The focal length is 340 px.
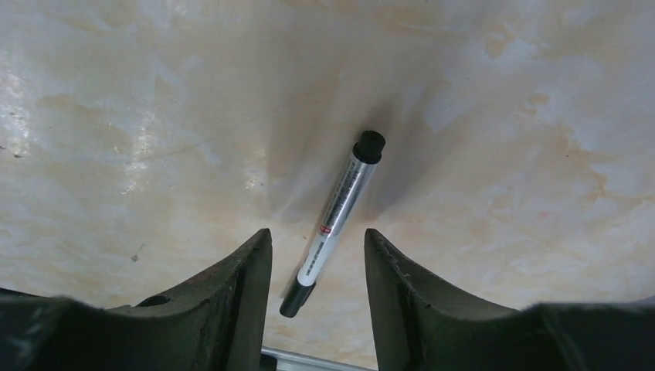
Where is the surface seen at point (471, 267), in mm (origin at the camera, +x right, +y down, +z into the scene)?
(81, 45, 187)

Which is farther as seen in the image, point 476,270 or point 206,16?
point 476,270

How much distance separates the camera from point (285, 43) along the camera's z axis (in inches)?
3.88

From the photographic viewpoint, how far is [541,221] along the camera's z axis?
15.7cm

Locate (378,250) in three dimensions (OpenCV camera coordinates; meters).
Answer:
(0.017, 0.021, 0.112)

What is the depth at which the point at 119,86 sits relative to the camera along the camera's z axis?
0.109 metres

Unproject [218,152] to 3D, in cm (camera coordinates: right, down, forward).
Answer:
(-4.3, -1.4, 12.9)

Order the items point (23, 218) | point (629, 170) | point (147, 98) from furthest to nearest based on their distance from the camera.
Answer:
point (23, 218), point (629, 170), point (147, 98)

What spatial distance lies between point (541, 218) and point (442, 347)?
0.432ft

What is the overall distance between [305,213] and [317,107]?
0.057 metres

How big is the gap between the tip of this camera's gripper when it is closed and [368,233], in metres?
0.028

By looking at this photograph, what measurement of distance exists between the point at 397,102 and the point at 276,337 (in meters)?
0.222

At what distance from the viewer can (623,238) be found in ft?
0.543

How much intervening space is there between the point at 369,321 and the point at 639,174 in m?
0.177

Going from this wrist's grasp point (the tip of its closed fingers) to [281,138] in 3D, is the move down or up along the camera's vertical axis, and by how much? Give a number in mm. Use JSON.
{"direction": "up", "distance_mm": 39}

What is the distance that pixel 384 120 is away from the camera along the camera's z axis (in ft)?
0.387

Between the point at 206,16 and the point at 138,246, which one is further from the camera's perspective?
the point at 138,246

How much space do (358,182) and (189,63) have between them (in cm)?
7.2

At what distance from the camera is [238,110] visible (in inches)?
4.55

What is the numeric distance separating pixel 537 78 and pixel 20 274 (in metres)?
0.286

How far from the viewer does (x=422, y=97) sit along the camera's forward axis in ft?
0.364

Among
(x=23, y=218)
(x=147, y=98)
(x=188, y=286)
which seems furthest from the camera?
(x=23, y=218)

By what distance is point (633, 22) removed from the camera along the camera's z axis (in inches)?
3.65

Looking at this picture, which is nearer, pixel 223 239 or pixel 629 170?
pixel 629 170

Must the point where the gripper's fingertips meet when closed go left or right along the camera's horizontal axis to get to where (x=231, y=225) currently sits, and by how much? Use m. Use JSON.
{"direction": "left", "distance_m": 0.043}

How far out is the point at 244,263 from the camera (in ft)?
0.324

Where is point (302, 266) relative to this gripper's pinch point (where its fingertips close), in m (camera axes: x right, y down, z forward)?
(-0.009, 0.021, 0.026)
